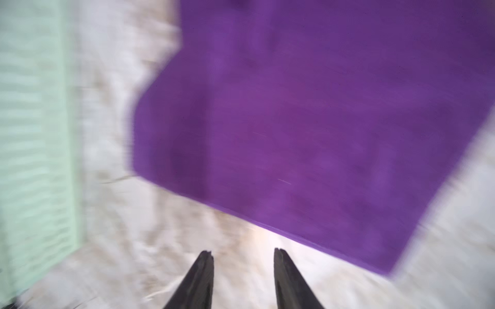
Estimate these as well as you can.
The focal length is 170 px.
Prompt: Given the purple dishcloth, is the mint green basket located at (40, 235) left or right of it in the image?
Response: Left

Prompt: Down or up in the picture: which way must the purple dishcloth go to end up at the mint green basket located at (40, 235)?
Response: Down

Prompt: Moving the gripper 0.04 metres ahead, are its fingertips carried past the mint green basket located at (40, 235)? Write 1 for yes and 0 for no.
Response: 0

